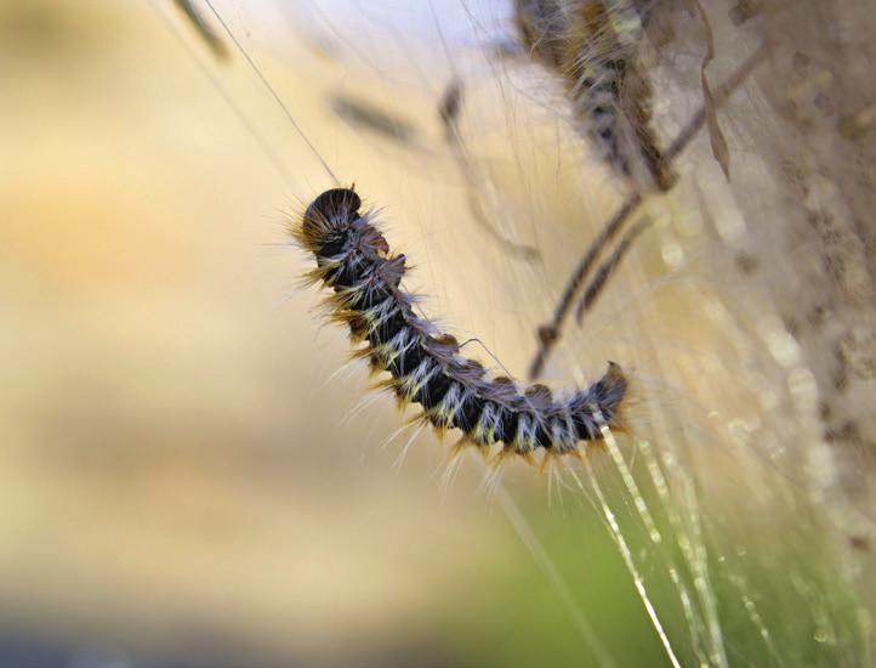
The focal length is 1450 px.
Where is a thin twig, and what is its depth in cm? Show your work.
Position in the image: (624, 213)
Endpoints: (529, 375), (764, 43)
Apparent size = sqrt((764 - 529)^2 + (375 - 43)^2) = 407 px
True size ≈ 2.9 cm
Distance = focal length * true size / apparent size = 1450 * 2.9 / 407 = 10.3 cm
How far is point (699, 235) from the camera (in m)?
0.102
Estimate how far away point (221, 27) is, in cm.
9.9
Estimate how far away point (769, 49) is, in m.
0.091
